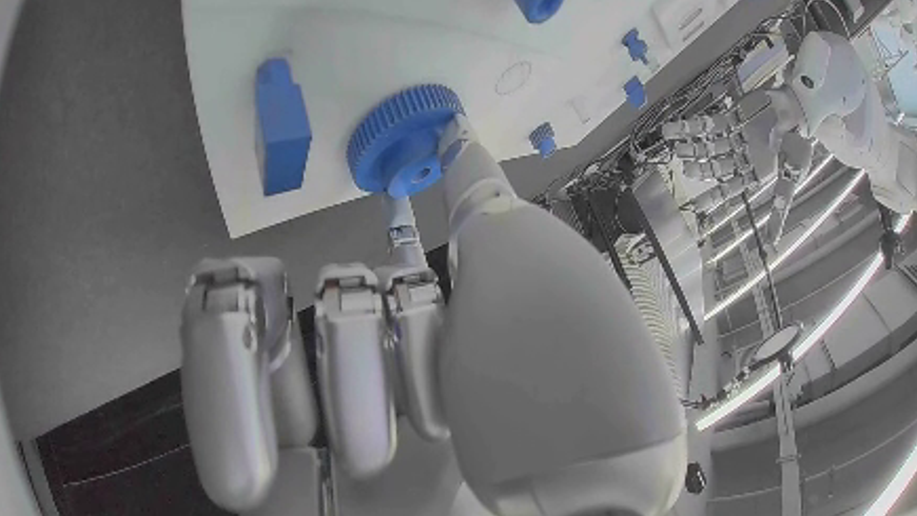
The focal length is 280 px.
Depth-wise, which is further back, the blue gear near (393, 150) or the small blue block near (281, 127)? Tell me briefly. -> The blue gear, by depth.
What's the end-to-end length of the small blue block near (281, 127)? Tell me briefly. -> Roughly 3.1 cm at its longest.
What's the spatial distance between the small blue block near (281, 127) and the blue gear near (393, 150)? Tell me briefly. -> About 6.3 cm apart.
